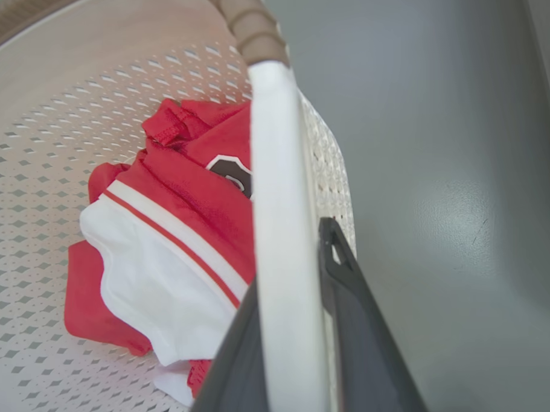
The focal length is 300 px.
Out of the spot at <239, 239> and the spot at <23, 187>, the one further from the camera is the spot at <23, 187>.
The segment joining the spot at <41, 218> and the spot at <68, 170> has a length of 0.040 m.
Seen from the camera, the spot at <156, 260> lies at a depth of 0.160 m.
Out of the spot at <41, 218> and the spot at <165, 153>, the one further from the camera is the spot at <41, 218>.
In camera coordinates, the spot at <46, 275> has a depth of 0.221 m.
